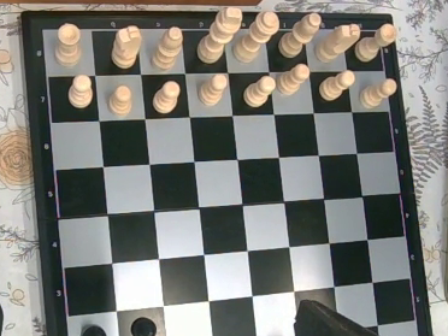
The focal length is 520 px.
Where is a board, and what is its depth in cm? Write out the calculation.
Position in the image: (228, 208)
Edge pixels: (39, 226), (411, 191)
Size in pixels = √((411 - 39)² + (226 - 191)²) = 374 px
True size ≈ 27.6 cm
Distance = focal length × true size / size in pixels = 520 × 27.6 / 374 = 38.4 cm
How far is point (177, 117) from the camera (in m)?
0.359
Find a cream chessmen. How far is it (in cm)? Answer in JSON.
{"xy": [366, 51], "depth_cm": 38.5}
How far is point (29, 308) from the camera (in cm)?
34.6
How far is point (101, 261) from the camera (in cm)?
34.1
